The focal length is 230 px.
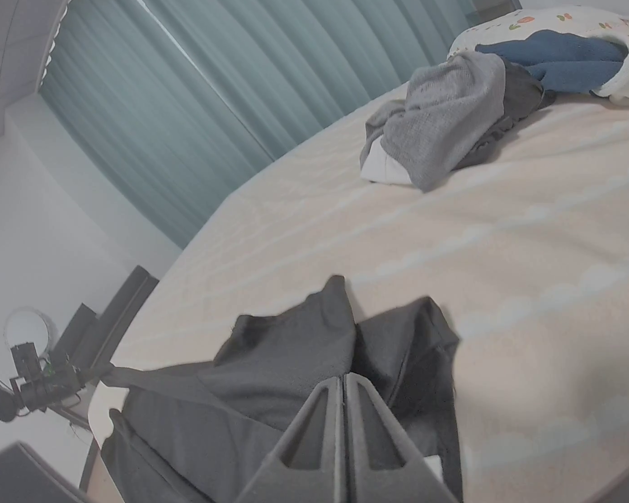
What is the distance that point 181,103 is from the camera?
144.2cm

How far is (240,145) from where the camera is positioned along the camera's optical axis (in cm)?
161.8

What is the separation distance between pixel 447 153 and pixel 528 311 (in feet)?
0.579

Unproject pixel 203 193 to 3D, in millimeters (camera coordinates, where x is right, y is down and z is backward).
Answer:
(-988, -507, -1959)

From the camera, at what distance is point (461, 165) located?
0.218 m

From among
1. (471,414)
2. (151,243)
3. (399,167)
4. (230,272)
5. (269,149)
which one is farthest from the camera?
(151,243)

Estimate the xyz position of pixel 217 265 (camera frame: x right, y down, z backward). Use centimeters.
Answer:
(-24.9, 3.5, -58.0)

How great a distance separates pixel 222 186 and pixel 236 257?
5.190 feet

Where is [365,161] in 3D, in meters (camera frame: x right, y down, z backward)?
(0.074, -0.133, -0.329)

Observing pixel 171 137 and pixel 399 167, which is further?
pixel 171 137

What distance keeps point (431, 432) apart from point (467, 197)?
0.202 meters

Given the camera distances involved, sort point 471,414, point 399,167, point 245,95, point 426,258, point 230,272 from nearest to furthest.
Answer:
point 471,414
point 426,258
point 399,167
point 230,272
point 245,95

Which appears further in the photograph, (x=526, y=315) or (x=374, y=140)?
(x=374, y=140)

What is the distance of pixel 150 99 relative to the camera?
1.401 meters

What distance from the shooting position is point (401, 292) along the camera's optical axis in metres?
0.179

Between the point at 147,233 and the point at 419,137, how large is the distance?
271.6cm

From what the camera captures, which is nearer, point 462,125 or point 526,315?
point 526,315

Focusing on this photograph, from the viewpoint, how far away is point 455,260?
16.5cm

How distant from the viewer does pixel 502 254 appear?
0.139 meters

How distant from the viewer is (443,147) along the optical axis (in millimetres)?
208

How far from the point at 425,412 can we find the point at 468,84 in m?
0.319

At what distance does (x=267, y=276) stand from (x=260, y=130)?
1504 mm

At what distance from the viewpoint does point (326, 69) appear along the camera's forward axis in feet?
3.916
